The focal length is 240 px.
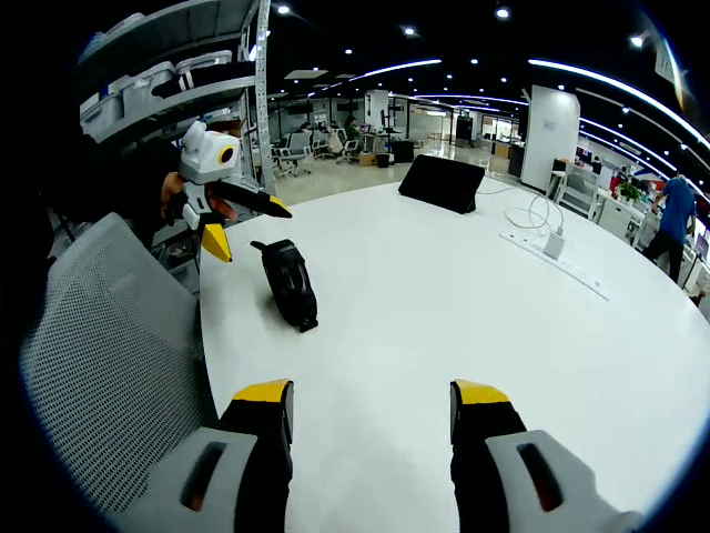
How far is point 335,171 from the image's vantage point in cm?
414.8

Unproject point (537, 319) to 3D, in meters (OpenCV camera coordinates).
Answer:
(0.244, 0.065, 0.261)

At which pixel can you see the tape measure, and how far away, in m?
[288,283], 0.254 m

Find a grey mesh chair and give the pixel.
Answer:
(100, 355)

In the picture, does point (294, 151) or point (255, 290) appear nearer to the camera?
point (255, 290)

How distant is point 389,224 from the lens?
0.50 m

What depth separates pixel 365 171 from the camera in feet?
13.28

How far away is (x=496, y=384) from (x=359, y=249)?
12.02 inches

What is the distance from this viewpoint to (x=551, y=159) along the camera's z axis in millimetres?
3269

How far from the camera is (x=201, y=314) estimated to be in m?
0.28

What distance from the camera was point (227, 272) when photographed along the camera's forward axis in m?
0.37

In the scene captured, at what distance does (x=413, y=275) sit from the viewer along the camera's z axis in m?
0.35

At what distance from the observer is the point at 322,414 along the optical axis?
0.601ft

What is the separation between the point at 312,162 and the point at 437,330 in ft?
17.33

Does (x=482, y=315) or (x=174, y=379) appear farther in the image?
(x=482, y=315)

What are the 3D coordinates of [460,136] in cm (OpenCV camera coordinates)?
(249.7, -351.3, 494.8)

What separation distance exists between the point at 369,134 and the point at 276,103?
8.541ft

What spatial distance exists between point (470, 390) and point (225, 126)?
1.36 meters

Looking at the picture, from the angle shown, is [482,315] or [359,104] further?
[359,104]
